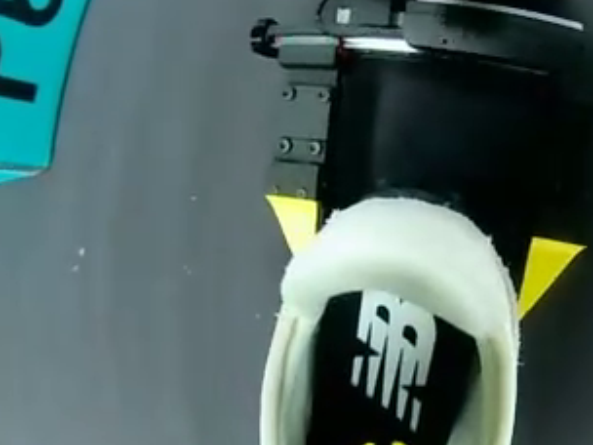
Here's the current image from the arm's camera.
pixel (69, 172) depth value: 10.8 in.
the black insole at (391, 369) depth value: 5.6 in.
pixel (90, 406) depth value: 10.6 in.
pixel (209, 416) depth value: 8.9 in.
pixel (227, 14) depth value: 9.0 in.
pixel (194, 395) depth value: 9.0 in.
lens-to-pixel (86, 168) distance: 10.5 in.
